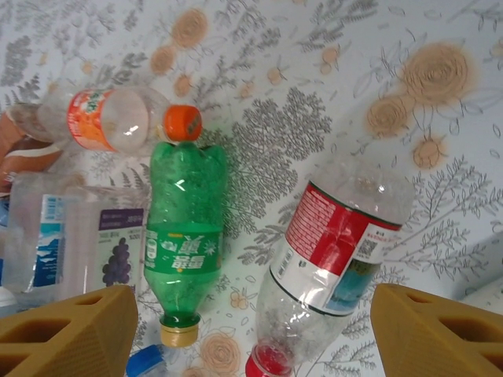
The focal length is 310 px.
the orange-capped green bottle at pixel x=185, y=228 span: 18.8 cm
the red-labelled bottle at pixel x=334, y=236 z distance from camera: 17.2 cm
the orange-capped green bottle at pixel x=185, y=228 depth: 22.4 cm
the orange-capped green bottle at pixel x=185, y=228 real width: 5.8 cm
